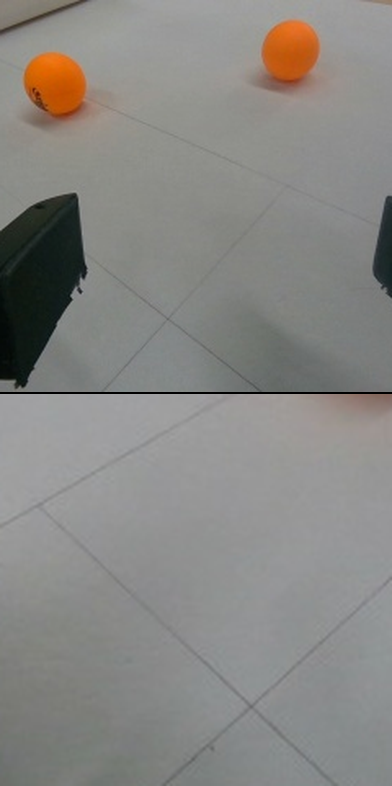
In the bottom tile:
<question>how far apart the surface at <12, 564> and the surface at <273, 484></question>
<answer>8.6 centimeters</answer>
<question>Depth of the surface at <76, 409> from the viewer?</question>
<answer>21.6 centimeters from the camera.</answer>
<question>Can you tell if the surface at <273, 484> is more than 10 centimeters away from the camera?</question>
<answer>yes</answer>
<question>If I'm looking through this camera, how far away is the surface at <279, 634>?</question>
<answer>About 16.2 centimeters from the camera.</answer>
